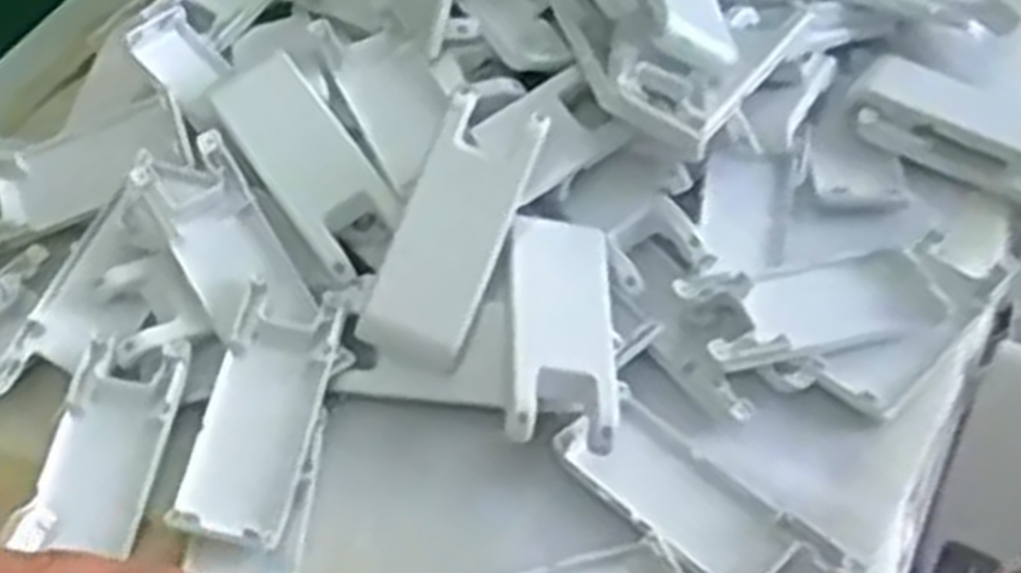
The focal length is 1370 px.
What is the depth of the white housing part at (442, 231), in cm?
52.5
